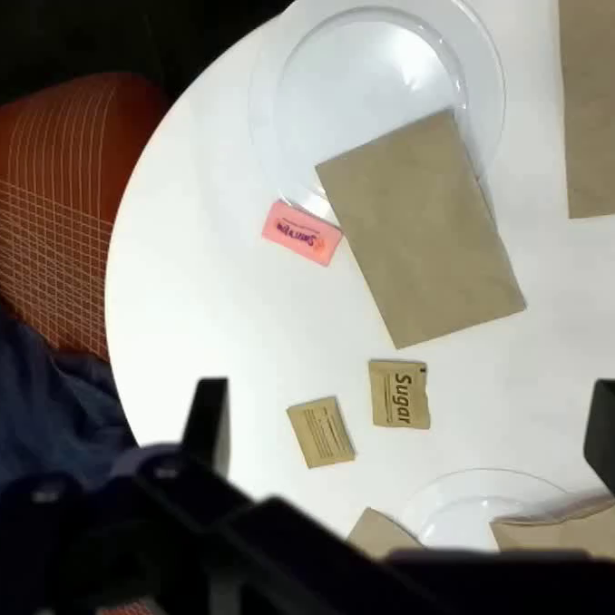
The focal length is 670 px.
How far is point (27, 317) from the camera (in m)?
0.946
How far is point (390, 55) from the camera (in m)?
0.463
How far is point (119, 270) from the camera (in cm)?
58.9
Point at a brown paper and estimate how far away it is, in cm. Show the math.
Location: (399, 184)
Opposite edges: (382, 137), (457, 330)
Size in pixels = sqrt((457 - 382)^2 + (330 - 137)^2) = 207 px
Physical size: about 16.1 cm
Distance from the camera = focal length * physical size / size in pixels = 670 * 16.1 / 207 = 52.1 cm
